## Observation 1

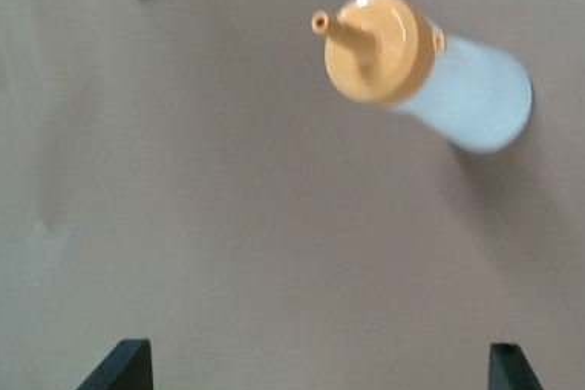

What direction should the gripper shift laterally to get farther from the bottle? left
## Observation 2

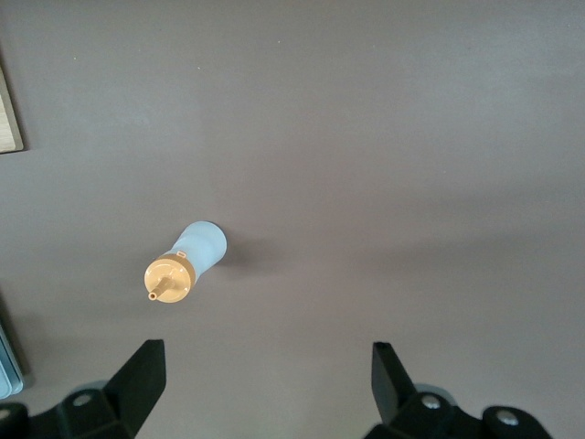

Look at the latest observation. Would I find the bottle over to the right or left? left
